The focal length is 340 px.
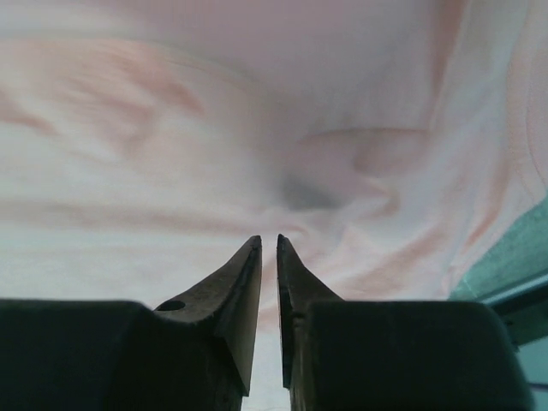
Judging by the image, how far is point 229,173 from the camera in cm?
15.0

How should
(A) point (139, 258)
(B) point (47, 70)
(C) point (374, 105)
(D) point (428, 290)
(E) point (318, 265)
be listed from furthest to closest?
(D) point (428, 290) > (E) point (318, 265) > (A) point (139, 258) > (C) point (374, 105) > (B) point (47, 70)

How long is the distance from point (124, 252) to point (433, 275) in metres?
0.188

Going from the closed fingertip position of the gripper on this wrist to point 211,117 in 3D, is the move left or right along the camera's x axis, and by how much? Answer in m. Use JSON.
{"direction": "left", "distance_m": 0.022}

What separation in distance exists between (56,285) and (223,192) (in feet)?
0.356

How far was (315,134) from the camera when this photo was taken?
144mm

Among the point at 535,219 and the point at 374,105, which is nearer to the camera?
the point at 374,105

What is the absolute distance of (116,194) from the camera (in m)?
0.149

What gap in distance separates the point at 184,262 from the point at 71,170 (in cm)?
7.1

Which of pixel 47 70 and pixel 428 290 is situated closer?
pixel 47 70

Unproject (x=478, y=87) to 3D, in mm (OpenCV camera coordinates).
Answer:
(83, -49, 140)

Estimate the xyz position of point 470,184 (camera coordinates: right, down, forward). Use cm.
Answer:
(10.0, -1.0, 17.6)

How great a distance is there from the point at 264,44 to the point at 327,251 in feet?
0.383

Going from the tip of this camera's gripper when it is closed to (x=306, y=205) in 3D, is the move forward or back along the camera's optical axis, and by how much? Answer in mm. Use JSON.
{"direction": "forward", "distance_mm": 19}

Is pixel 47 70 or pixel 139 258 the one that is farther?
pixel 139 258

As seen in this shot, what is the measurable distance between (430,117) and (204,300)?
12.3cm

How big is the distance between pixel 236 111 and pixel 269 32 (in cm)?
3.1

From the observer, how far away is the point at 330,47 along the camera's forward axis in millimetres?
122

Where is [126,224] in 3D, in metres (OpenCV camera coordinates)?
(-0.074, 0.010, 0.159)

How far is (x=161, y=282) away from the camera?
0.617 feet

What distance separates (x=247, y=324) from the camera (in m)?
0.107

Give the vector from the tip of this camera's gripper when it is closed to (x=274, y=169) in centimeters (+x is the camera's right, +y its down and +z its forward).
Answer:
(0.2, -3.4, 0.3)

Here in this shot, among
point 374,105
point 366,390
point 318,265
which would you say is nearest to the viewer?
point 366,390

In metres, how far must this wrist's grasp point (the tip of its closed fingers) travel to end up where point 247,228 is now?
0.027

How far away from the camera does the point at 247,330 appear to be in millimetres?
105

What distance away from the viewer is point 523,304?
0.248m

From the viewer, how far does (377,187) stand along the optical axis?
0.551 ft
